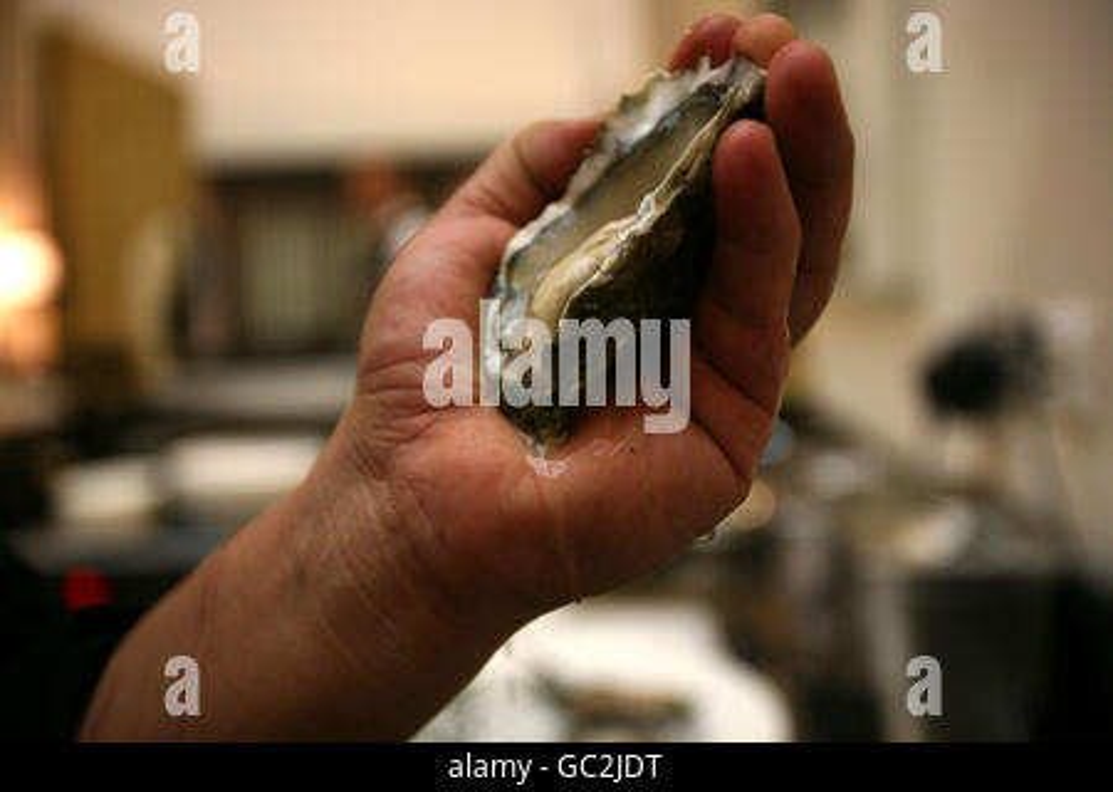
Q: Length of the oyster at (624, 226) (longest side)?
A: 9.5 cm.
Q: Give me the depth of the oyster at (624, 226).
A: 27.1 cm.
